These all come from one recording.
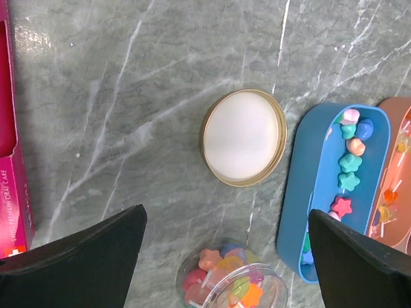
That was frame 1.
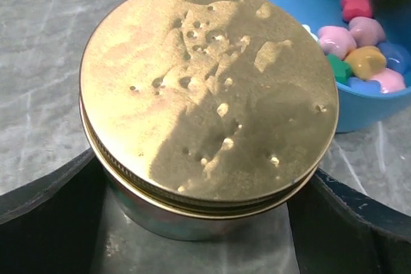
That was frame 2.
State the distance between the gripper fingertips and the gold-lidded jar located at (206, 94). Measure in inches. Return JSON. {"value_in": 2.2}
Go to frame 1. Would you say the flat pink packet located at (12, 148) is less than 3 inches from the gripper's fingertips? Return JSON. {"value": false}
